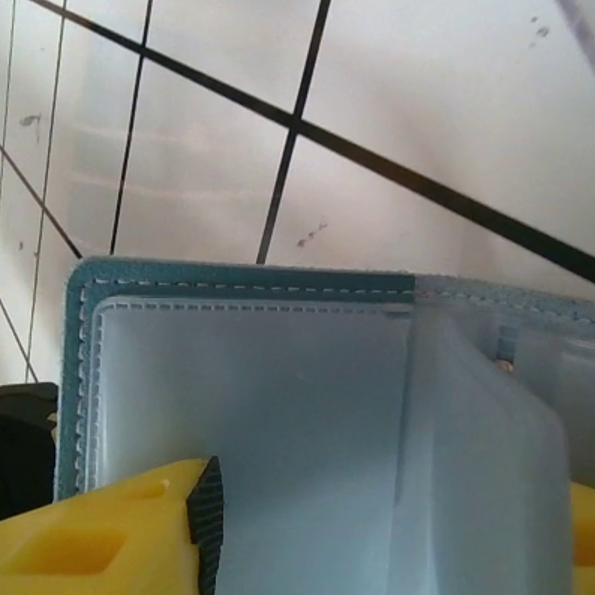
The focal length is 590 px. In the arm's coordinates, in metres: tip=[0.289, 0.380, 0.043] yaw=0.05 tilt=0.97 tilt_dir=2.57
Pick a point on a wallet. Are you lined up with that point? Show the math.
Wallet: at (400, 424)
Going straight down, the gripper lands at: (352, 482)
Offset right in the image ≈ 0.003 m
Offset up in the image ≈ 0.009 m
Image right, in the arm's axes = (cos(yaw), sin(yaw)) = (cos(0.05), sin(0.05)) = (0.999, 0.050)
Image up, in the arm's axes = (-sin(yaw), cos(yaw)) = (-0.050, 0.999)
Move = offset right * image right + offset up * image up = 0.003 * (0.999, 0.050) + 0.009 * (-0.050, 0.999) = (0.003, 0.009) m
Goal = tip + move = (0.289, 0.380) + (0.003, 0.009) = (0.292, 0.389) m
Length of the move = sqrt(0.003^2 + 0.009^2) = 0.009 m
Lined up (within 0.02 m)? 0.009 < 0.02, so yes
